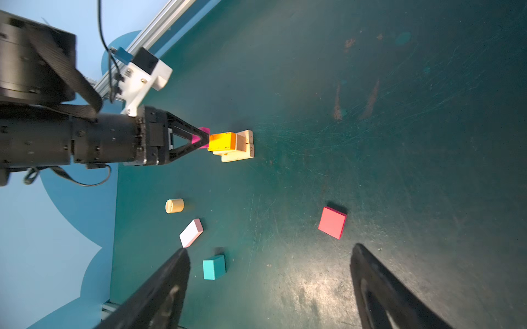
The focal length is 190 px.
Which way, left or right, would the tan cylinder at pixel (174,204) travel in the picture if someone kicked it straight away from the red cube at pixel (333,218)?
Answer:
Left
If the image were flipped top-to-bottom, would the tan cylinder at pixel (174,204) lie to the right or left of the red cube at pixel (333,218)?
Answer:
Left
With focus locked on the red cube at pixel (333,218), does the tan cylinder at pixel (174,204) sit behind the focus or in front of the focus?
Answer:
Behind the focus
